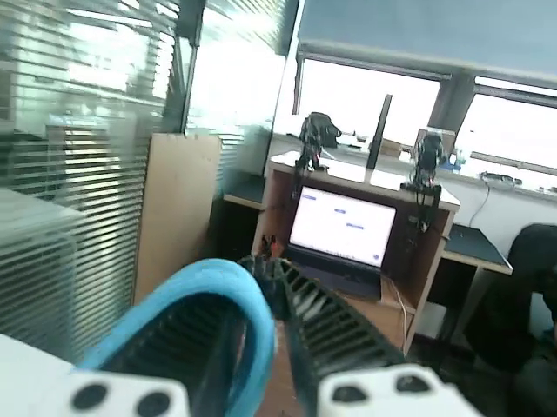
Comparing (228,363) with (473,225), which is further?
(473,225)

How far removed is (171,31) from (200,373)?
1151mm

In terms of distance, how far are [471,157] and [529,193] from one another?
0.322 m

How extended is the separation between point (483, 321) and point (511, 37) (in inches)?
51.27

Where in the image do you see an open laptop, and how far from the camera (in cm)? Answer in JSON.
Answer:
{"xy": [340, 228], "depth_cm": 132.2}

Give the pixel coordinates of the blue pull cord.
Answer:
[187, 281]

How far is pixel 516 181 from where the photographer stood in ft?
6.337

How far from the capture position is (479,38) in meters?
1.822

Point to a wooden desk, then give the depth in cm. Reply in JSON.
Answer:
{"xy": [446, 201], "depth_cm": 103.6}

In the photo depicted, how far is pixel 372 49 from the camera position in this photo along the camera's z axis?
1939 mm

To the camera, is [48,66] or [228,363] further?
[48,66]

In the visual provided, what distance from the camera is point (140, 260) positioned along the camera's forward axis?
1.143 m

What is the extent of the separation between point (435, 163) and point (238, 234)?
3.280 ft

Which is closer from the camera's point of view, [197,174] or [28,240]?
[28,240]

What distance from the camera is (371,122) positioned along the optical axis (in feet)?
7.032

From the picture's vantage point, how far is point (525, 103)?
6.383 ft

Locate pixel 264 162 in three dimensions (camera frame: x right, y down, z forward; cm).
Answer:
(-12.0, -24.5, 208.9)

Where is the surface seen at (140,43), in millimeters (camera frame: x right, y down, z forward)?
(-361, -408, 974)

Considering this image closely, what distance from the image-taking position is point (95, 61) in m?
0.856

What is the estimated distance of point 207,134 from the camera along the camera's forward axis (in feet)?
4.545
